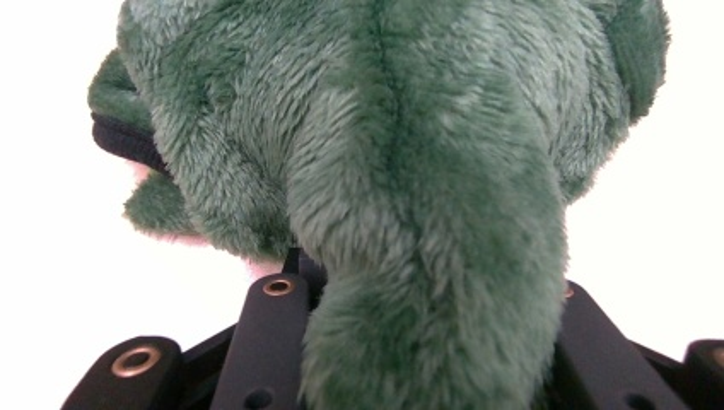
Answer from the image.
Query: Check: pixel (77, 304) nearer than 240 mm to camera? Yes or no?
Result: Yes
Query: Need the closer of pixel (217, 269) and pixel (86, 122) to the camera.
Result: Pixel (217, 269)
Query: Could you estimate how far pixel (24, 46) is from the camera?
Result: About 143 mm
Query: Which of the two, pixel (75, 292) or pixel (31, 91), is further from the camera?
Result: Pixel (31, 91)
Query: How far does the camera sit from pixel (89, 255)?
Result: About 119 mm
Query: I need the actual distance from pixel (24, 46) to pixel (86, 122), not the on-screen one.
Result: About 44 mm
